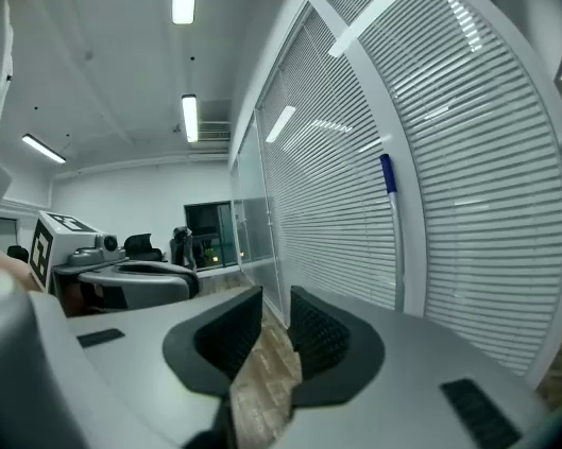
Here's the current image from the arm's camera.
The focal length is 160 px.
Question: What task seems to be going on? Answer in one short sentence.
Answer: A gripper is being moved through an office-like room, but the exact task isn't clear.

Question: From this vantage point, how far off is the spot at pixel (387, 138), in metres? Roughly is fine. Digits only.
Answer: 0.5

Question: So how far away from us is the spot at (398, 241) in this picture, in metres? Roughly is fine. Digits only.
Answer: 0.5

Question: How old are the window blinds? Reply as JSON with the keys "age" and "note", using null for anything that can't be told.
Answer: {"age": null, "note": "The photo can't show how old the blinds are."}

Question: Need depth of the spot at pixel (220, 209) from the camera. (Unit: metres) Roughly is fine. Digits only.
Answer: 4.3

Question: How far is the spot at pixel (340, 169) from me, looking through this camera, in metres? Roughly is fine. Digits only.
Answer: 0.7

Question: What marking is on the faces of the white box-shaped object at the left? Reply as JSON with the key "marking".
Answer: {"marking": "black and white square marker patterns"}

